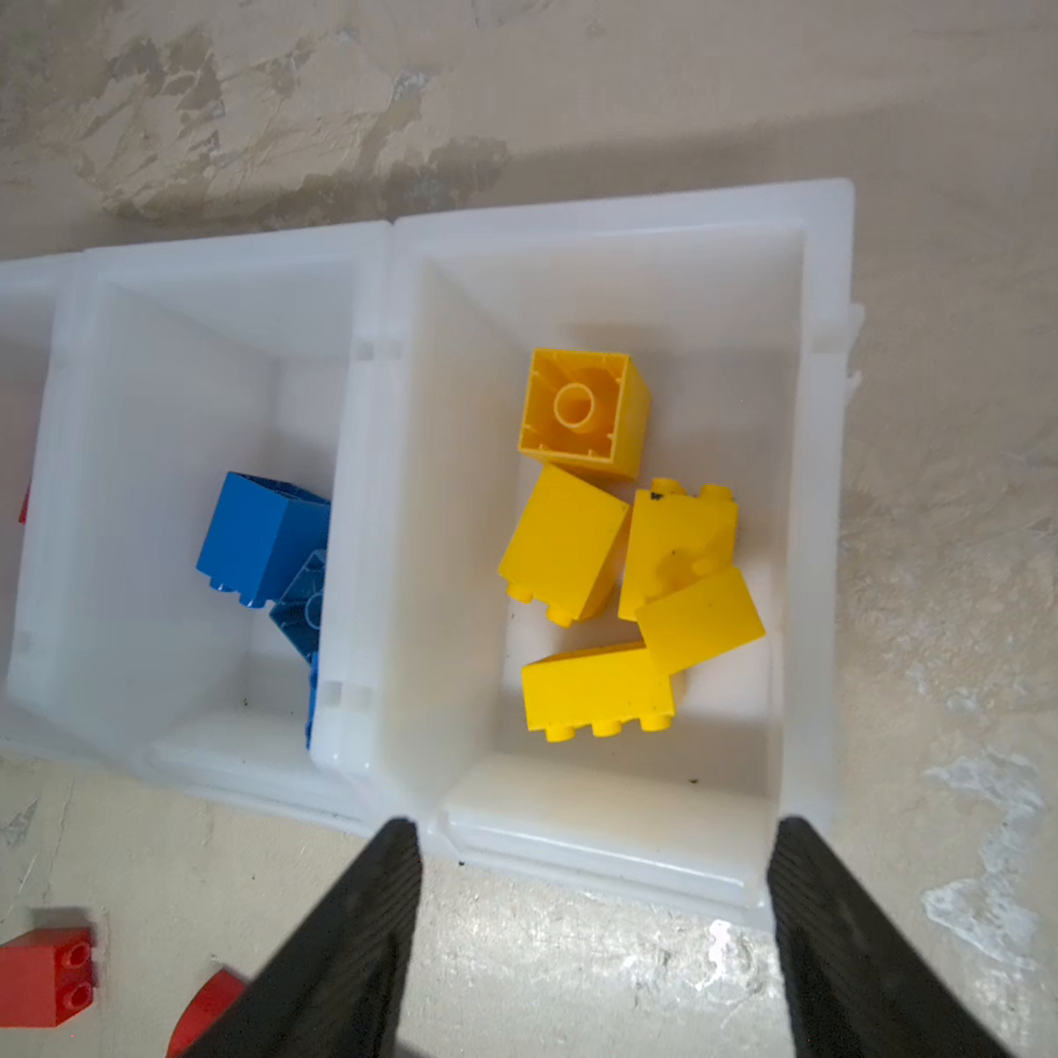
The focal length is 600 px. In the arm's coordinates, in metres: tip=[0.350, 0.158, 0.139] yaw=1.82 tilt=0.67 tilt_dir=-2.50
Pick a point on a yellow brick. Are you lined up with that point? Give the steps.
Yellow brick: pixel (562, 563)
Spot straight below the gripper: (690, 722)
Error right in the image ≈ -0.035 m
Error up in the image ≈ 0.051 m
Image right, in the arm's axes = (cos(yaw), sin(yaw)) = (cos(1.82), sin(1.82)) = (-0.247, 0.969)
Image up, in the arm's axes = (-sin(yaw), cos(yaw)) = (-0.969, -0.247)
Move = error right * image right + error up * image up = -0.035 * (-0.247, 0.969) + 0.051 * (-0.969, -0.247) = (-0.041, -0.047) m
Goal = tip + move = (0.350, 0.158) + (-0.041, -0.047) = (0.309, 0.111) m
Distance to move = sqrt((-0.041)^2 + (-0.047)^2) = 0.062 m
Lined up (within 0.02 m)? 0.062 >= 0.02, so no
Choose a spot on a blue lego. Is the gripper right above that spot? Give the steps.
Blue lego: pixel (267, 531)
Spot straight below the gripper: (690, 722)
Error right in the image ≈ -0.153 m
Error up in the image ≈ 0.066 m
Image right, in the arm's axes = (cos(yaw), sin(yaw)) = (cos(1.82), sin(1.82)) = (-0.247, 0.969)
Image up, in the arm's axes = (-sin(yaw), cos(yaw)) = (-0.969, -0.247)
Move = error right * image right + error up * image up = -0.153 * (-0.247, 0.969) + 0.066 * (-0.969, -0.247) = (-0.026, -0.165) m
Goal = tip + move = (0.350, 0.158) + (-0.026, -0.165) = (0.324, -0.007) m
Distance to move = sqrt((-0.026)^2 + (-0.165)^2) = 0.167 m
Lined up (within 0.02 m)? 0.167 >= 0.02, so no
